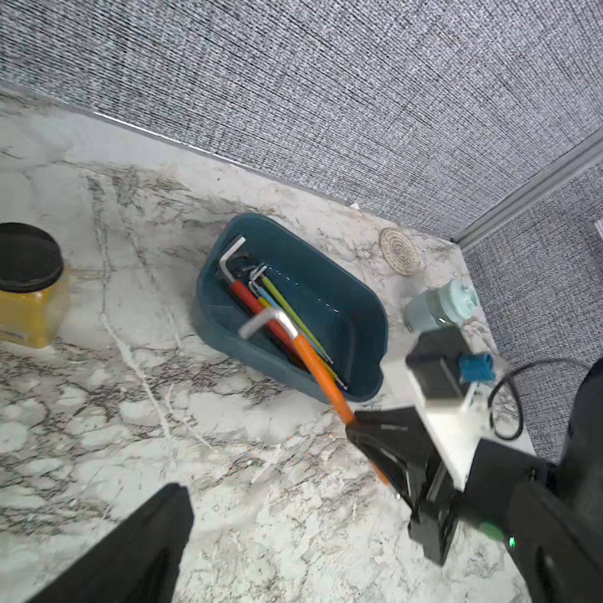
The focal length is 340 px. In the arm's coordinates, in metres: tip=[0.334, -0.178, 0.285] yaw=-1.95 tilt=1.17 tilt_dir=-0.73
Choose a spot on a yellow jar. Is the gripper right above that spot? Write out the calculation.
Yellow jar: at (16, 297)
Spot straight below the gripper: (134, 524)
Gap right in the picture ≈ -0.120 m
Gap up in the picture ≈ 0.113 m
Picture right, in the arm's axes = (cos(yaw), sin(yaw)) = (cos(-1.95), sin(-1.95)) = (-0.370, -0.929)
Picture up, in the arm's axes = (-sin(yaw), cos(yaw)) = (0.929, -0.370)
Move = gap right × picture right + gap up × picture up = -0.120 × (-0.370, -0.929) + 0.113 × (0.929, -0.370) = (0.149, 0.070) m
Target = tip + move = (0.334, -0.178) + (0.149, 0.070) = (0.483, -0.108) m
Distance to move = √(0.149² + 0.070²) = 0.165 m
Lined up (within 0.02 m)? 0.165 ≥ 0.02, so no
